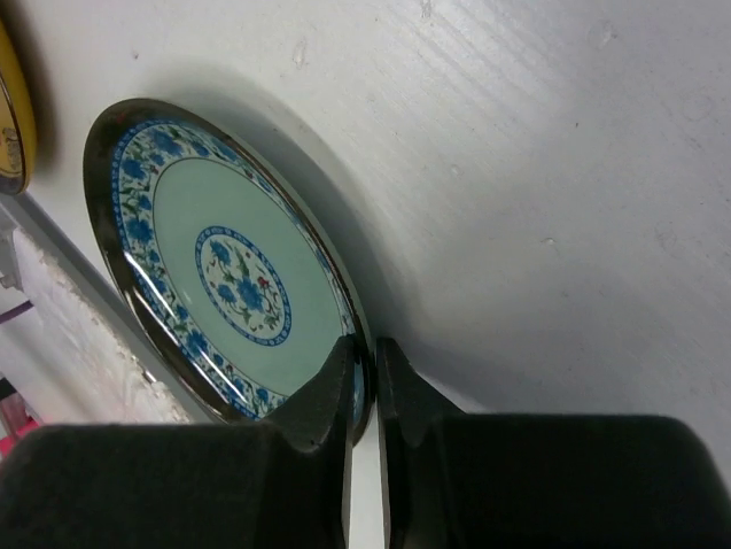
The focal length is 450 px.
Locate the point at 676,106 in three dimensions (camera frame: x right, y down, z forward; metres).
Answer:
(0.054, -0.029, 0.077)

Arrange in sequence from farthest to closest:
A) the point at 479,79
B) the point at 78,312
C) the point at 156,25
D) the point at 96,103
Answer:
the point at 78,312 → the point at 96,103 → the point at 156,25 → the point at 479,79

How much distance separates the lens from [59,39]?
0.584 feet

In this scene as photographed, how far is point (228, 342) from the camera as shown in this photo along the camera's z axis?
20.5 centimetres

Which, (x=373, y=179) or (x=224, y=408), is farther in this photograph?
(x=224, y=408)

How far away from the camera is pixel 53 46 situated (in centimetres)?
18.2

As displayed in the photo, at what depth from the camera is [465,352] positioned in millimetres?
131

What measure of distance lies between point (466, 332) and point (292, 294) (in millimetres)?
64

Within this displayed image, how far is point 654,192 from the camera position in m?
0.09

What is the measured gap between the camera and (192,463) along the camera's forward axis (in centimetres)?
3.3

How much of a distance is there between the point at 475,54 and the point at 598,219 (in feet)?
0.14

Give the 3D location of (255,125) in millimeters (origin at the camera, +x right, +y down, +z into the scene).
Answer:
(-33, -45, 137)

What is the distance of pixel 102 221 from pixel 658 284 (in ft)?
0.67

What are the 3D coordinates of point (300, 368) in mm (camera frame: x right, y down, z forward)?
(-26, 37, 180)

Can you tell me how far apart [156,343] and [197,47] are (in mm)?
145

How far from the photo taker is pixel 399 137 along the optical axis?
11.1 centimetres

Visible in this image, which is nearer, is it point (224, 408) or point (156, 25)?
point (156, 25)

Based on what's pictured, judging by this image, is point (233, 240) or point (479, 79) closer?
point (479, 79)

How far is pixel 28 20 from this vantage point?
0.18 metres

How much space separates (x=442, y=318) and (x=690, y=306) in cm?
6.0

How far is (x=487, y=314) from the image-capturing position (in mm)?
120

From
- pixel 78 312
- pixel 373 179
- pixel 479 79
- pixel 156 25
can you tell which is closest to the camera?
pixel 479 79

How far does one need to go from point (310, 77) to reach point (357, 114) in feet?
0.05
